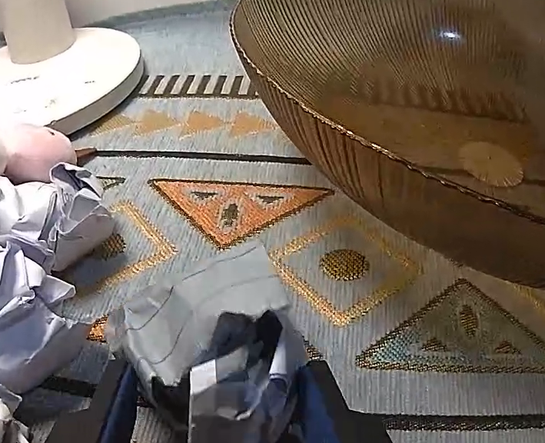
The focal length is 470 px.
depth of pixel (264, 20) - 227 millimetres.
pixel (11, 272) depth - 126 millimetres.
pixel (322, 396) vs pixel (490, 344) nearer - Pixel (322, 396).
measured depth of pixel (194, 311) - 109 millimetres.
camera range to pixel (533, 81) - 281 millimetres.
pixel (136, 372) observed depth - 110 millimetres.
